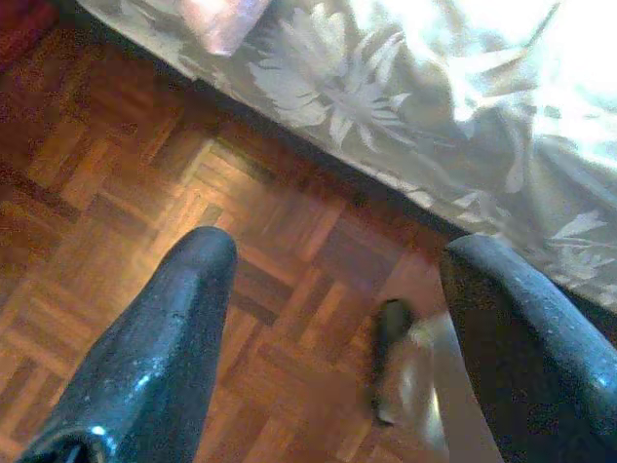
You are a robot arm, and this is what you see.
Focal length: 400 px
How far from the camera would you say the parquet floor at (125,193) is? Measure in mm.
Somewhere near 670 millimeters.
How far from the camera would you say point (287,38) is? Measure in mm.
Somewhere near 307 millimeters.
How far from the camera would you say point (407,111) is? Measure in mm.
Somewhere near 312 millimeters.
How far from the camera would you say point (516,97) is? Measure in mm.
Somewhere near 264 millimeters.
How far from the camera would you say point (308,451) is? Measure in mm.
Somewhere near 662 millimeters.
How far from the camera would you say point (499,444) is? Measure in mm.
Somewhere near 76 millimeters.
